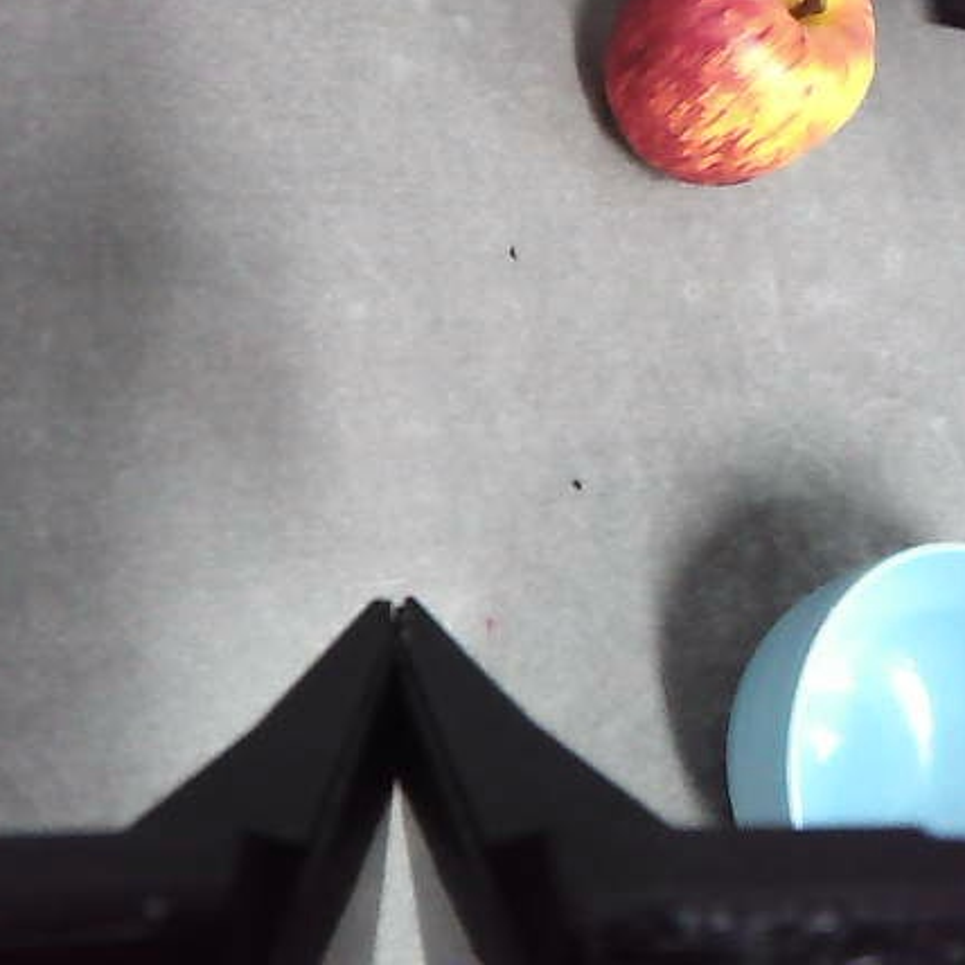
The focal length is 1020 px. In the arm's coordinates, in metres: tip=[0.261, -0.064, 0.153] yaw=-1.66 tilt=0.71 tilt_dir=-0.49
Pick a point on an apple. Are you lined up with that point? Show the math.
Apple: pixel (740, 50)
Spot straight below the gripper: (219, 700)
Error right in the image ≈ 0.123 m
Error up in the image ≈ 0.168 m
Image right, in the arm's axes = (cos(yaw), sin(yaw)) = (cos(-1.66), sin(-1.66)) = (-0.089, -0.996)
Image up, in the arm's axes = (-sin(yaw), cos(yaw)) = (0.996, -0.089)
Move = error right × image right + error up × image up = 0.123 × (-0.089, -0.996) + 0.168 × (0.996, -0.089) = (0.156, -0.137) m
Goal = tip + move = (0.261, -0.064) + (0.156, -0.137) = (0.417, -0.201) m
Length of the move = √(0.156² + (-0.137)²) = 0.208 m
Lined up (within 0.02 m)? 0.208 ≥ 0.02, so no
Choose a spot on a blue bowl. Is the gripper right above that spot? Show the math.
Blue bowl: pixel (925, 693)
Spot straight below the gripper: (219, 700)
Error right in the image ≈ 0.220 m
Error up in the image ≈ 0.003 m
Image right, in the arm's axes = (cos(yaw), sin(yaw)) = (cos(-1.66), sin(-1.66)) = (-0.089, -0.996)
Image up, in the arm's axes = (-sin(yaw), cos(yaw)) = (0.996, -0.089)
Move = error right × image right + error up × image up = 0.220 × (-0.089, -0.996) + 0.003 × (0.996, -0.089) = (-0.017, -0.219) m
Goal = tip + move = (0.261, -0.064) + (-0.017, -0.219) = (0.244, -0.283) m
Length of the move = √((-0.017)² + (-0.219)²) = 0.220 m
Lined up (within 0.02 m)? 0.220 ≥ 0.02, so no
